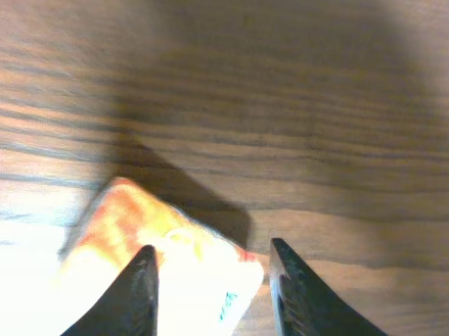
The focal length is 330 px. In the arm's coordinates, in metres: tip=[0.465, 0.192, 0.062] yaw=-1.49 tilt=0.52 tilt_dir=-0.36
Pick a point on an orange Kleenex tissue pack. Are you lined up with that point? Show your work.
Orange Kleenex tissue pack: pixel (210, 271)
Spot straight below the gripper: (183, 242)
Error right in the picture ≈ 0.011 m
Error up in the picture ≈ -0.012 m
Picture right, in the arm's axes = (cos(yaw), sin(yaw)) = (cos(-1.49), sin(-1.49)) = (0.081, -0.997)
Picture up, in the arm's axes = (-sin(yaw), cos(yaw)) = (0.997, 0.081)
Move = error right × picture right + error up × picture up = 0.011 × (0.081, -0.997) + (-0.012) × (0.997, 0.081) = (-0.011, -0.012) m
New position = tip + move = (0.465, 0.192) + (-0.011, -0.012) = (0.454, 0.180) m
Distance to move = √((-0.011)² + (-0.012)²) = 0.016 m
Lined up (within 0.02 m)? 0.016 < 0.02, so yes
